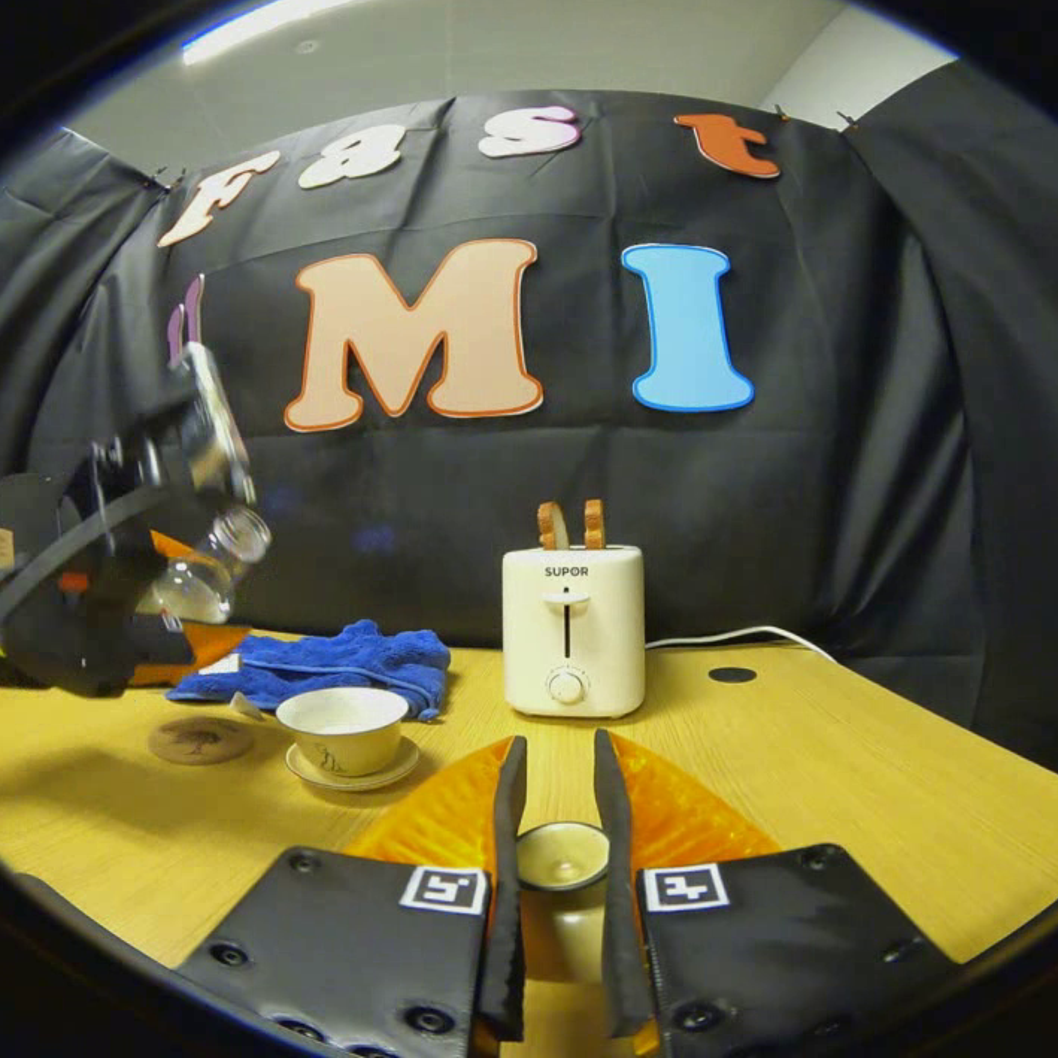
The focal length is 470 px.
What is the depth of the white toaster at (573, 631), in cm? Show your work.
Physical size ≈ 12.4 cm
Endpoints: (503, 631), (643, 631)
Size in the image = 643 - 503 = 140 px
Distance = focal length * physical size / size in the image = 470 * 12.4 / 140 = 41.6 cm
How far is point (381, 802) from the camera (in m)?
0.24
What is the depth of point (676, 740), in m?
0.34
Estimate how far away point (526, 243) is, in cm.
59.1
